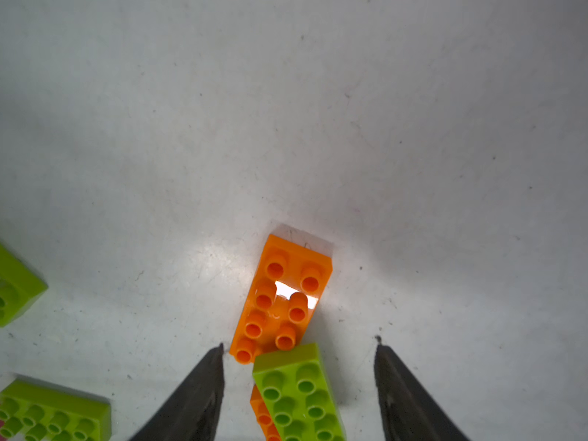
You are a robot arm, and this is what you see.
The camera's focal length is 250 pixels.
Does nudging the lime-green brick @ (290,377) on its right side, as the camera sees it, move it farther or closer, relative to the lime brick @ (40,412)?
Closer

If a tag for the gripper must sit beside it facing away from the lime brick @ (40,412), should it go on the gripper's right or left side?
Right

